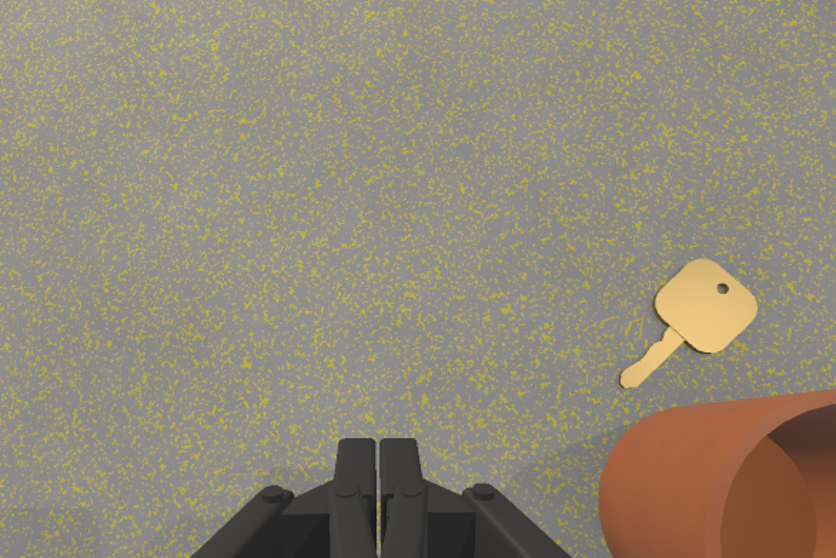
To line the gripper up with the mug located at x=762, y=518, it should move 4.8 inches right and 1.1 inches down.
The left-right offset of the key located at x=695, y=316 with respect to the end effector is 4.3 inches right.
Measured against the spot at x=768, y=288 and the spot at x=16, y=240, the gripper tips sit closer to the spot at x=768, y=288.
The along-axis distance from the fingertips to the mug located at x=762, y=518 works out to 1.0 inches.
